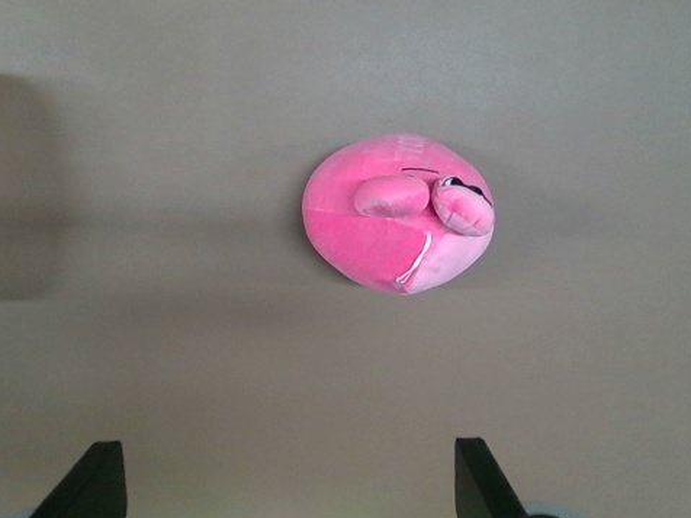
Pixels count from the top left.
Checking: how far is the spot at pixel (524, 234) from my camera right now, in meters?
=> 0.632
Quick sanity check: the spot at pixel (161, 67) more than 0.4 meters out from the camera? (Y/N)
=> Y
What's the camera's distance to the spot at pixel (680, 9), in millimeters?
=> 580
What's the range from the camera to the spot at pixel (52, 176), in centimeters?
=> 61.1
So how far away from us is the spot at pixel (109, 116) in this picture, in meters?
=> 0.597
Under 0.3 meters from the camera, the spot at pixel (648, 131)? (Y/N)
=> N
